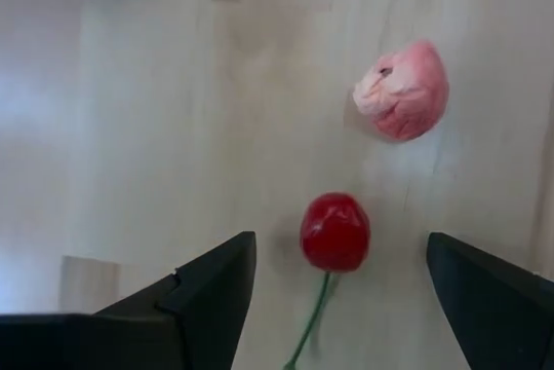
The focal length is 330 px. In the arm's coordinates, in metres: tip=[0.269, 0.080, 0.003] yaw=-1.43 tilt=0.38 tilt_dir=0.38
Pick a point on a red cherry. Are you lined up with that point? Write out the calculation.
Red cherry: at (335, 231)
Spot straight below the gripper: (343, 246)
Error right in the image: about -0.001 m
Error up in the image: about 0.005 m
Image right, in the arm's axes = (cos(yaw), sin(yaw)) = (cos(-1.43), sin(-1.43)) = (0.140, -0.990)
Image up, in the arm's axes = (-sin(yaw), cos(yaw)) = (0.990, 0.140)
Move = error right * image right + error up * image up = -0.001 * (0.140, -0.990) + 0.005 * (0.990, 0.140) = (0.005, 0.002) m
Target = tip + move = (0.269, 0.080) + (0.005, 0.002) = (0.274, 0.082) m
Length of the move = sqrt(0.005^2 + 0.002^2) = 0.005 m
Lined up (within 0.02 m)? 0.005 < 0.02, so yes
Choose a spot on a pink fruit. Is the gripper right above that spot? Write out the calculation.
Pink fruit: at (403, 89)
Spot straight below the gripper: (343, 246)
Error right in the image: about 0.017 m
Error up in the image: about 0.045 m
Image right, in the arm's axes = (cos(yaw), sin(yaw)) = (cos(-1.43), sin(-1.43)) = (0.140, -0.990)
Image up, in the arm's axes = (-sin(yaw), cos(yaw)) = (0.990, 0.140)
Move = error right * image right + error up * image up = 0.017 * (0.140, -0.990) + 0.045 * (0.990, 0.140) = (0.047, -0.011) m
Target = tip + move = (0.269, 0.080) + (0.047, -0.011) = (0.316, 0.069) m
Length of the move = sqrt(0.047^2 + (-0.011)^2) = 0.048 m
Lined up (within 0.02 m)? 0.048 >= 0.02, so no
